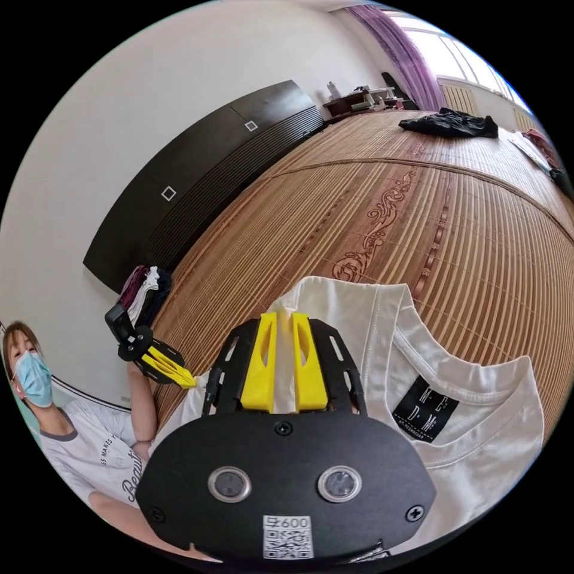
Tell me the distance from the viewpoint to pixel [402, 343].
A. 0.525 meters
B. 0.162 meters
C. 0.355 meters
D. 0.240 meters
B
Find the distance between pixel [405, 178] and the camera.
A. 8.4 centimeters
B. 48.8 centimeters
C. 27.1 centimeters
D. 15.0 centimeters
C
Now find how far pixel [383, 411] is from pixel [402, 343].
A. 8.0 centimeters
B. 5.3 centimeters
A
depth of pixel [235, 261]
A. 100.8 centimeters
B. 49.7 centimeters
B
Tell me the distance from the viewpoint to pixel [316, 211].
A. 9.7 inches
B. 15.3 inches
B
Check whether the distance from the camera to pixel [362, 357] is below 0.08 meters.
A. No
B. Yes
A
